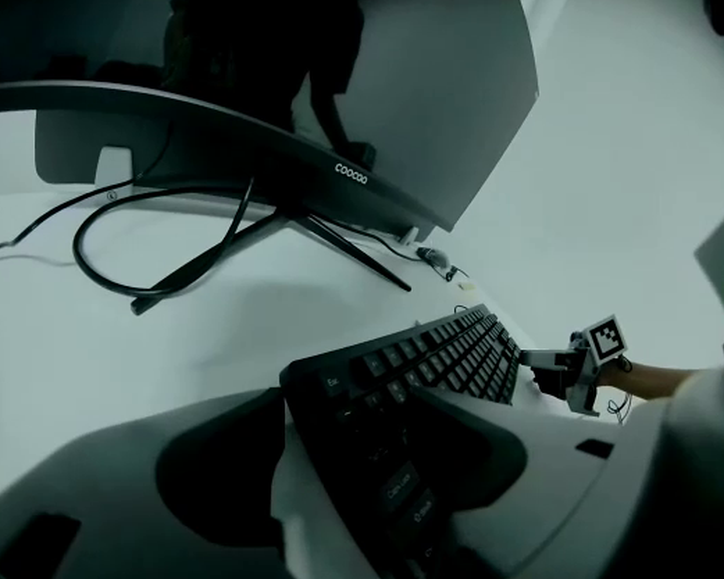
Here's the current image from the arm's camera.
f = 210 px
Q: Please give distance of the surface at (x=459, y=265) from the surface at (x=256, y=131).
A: 83.4 cm
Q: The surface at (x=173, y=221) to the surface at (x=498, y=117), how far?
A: 46.7 cm
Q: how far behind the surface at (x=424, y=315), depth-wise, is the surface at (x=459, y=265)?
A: 50.2 cm
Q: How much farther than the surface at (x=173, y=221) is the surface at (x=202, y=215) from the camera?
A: 3.4 cm
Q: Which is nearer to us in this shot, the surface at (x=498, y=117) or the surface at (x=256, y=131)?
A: the surface at (x=256, y=131)
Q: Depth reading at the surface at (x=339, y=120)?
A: 14.5 cm
